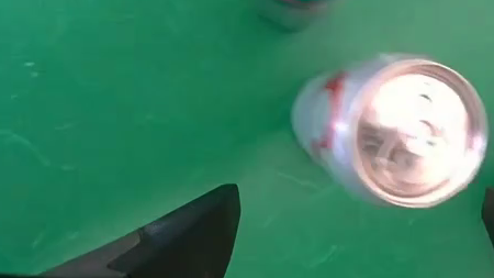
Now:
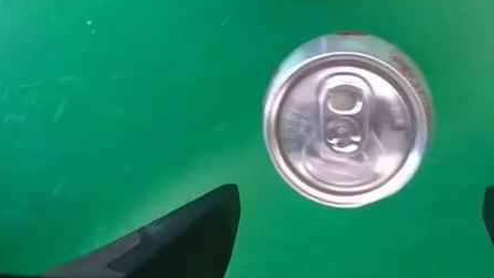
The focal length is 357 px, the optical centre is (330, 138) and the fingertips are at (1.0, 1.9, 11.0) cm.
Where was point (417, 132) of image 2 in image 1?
[478, 132]
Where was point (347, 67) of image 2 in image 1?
[417, 75]
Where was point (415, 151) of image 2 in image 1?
[476, 150]
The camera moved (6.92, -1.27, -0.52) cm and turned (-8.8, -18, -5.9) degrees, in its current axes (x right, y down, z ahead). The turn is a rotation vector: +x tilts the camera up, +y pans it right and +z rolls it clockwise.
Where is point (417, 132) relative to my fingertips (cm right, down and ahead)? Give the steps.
Match in image 1: (478, 132)
Lens distortion: small
Corrected for the turn = (478, 132) rotated by (8.8, 18, 5.9) degrees = (641, 94)
Shift in x = 641 − 417 = 224 px
Pixels from centre = 641 − 330 = 311 px
Depth = (focal length × move right − pixels from centre × move ahead) ÷ shift = (357 × 6.92 − 311 × (-0.52)) ÷ 224 = (2470.44 − (-161.72)) ÷ 224 = 2632.16 ÷ 224 = 11.8 cm
Right of the camera = (x − centre x) × depth ÷ focal length = (417 − 330) × 11.8 ÷ 357 = 2.9 cm
Down from the camera = (y − centre y) × depth ÷ focal length = (132 − 138) × 11.8 ÷ 357 = -0.2 cm
From the fingertips = (right, down, depth) − fingertips = (2.9, -0.2, 11.8) − (1.0, 1.9, 11.0) = (1.9, -2.1, 0.8) cm
Between the fingers? maybe
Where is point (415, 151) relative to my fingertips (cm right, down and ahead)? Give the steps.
Match in image 1: (476, 150)
Lens distortion: small
Corrected for the turn = (476, 150) rotated by (8.8, 18, 5.9) degrees = (633, 116)
Shift in x = 633 − 415 = 218 px
Pixels from centre = 633 − 330 = 303 px
Depth = (focal length × move right − pixels from centre × move ahead) ÷ shift = (357 × 6.92 − 303 × (-0.52)) ÷ 218 = (2470.44 − (-157.56)) ÷ 218 = 2628 ÷ 218 = 12.1 cm
Right of the camera = (x − centre x) × depth ÷ focal length = (415 − 330) × 12.1 ÷ 357 = 2.9 cm
Down from the camera = (y − centre y) × depth ÷ focal length = (151 − 138) × 12.1 ÷ 357 = 0.4 cm
From the fingertips = (right, down, depth) − fingertips = (2.9, 0.4, 12.1) − (1.0, 1.9, 11.0) = (1.9, -1.5, 1.1) cm
Between the fingers? no
